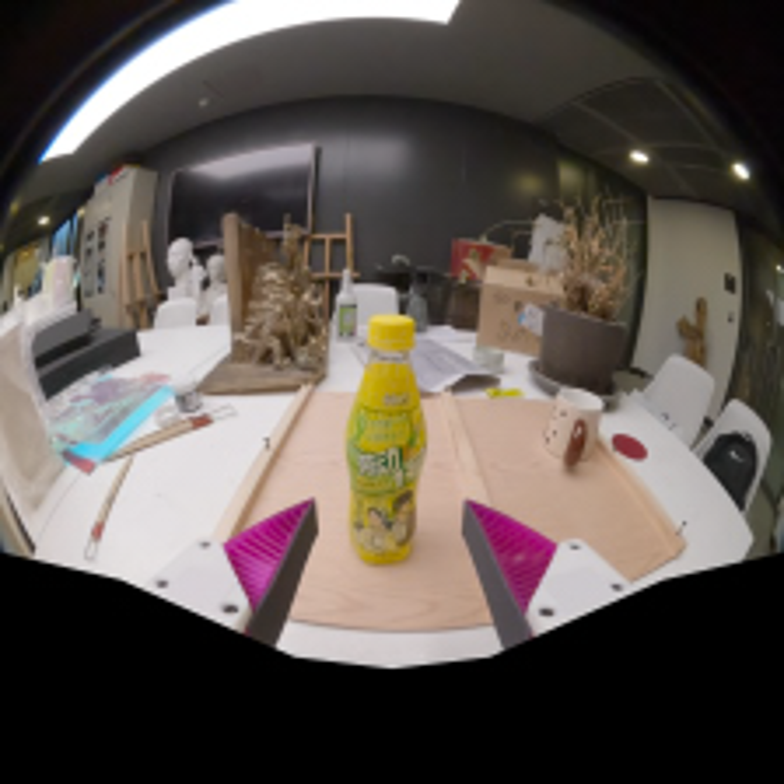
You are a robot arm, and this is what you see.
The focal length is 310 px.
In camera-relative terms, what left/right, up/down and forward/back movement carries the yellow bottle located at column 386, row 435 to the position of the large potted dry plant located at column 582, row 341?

right by 421mm / up by 139mm / forward by 368mm

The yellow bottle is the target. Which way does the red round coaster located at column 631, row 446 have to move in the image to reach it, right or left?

left

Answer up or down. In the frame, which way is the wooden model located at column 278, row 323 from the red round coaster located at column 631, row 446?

up

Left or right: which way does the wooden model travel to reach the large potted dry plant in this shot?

right

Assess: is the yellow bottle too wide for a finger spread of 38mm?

yes

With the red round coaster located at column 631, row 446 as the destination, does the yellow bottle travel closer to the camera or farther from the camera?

farther

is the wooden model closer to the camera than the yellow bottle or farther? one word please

farther

